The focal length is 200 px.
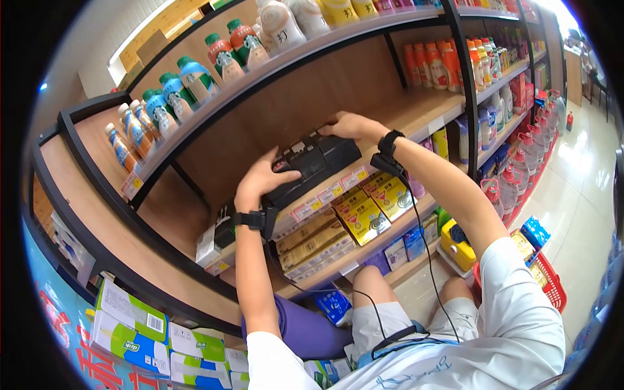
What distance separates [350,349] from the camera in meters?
0.643

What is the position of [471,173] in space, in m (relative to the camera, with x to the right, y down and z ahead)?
(0.602, -0.090, 0.669)

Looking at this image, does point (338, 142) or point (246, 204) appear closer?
point (246, 204)

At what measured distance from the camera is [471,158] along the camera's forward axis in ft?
2.073

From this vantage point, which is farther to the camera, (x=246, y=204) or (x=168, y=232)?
(x=168, y=232)

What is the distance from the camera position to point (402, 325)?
0.564 meters

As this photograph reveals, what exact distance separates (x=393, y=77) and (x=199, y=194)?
0.962 m

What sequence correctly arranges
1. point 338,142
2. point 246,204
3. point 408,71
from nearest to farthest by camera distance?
point 246,204 → point 338,142 → point 408,71

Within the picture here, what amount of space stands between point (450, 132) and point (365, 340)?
0.909 meters

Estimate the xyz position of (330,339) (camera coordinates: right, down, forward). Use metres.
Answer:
(0.015, 0.541, 0.610)

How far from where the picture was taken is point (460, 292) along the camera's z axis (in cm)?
61.1

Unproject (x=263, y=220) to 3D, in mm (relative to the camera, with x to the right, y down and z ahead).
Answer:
(-126, 52, 393)

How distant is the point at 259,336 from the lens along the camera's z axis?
276 millimetres

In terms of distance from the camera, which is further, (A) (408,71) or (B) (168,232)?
(A) (408,71)

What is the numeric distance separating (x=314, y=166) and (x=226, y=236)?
311 mm

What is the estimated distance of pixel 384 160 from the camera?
398 mm

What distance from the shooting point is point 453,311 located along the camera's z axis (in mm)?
524

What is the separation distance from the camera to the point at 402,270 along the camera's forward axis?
2.954 ft

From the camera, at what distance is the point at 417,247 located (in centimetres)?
85.4

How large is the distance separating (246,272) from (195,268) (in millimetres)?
274

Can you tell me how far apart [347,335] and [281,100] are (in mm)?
1014

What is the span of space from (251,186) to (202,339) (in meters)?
0.484

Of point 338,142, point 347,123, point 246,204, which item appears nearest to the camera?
point 246,204
